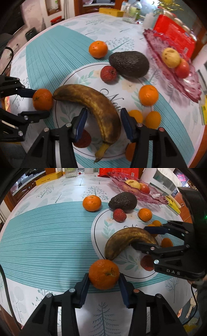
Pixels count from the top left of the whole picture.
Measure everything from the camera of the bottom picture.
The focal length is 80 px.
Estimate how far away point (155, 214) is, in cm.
23.1
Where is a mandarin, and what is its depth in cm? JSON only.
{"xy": [104, 274], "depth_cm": 9.5}
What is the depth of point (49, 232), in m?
0.14
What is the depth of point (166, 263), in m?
0.08
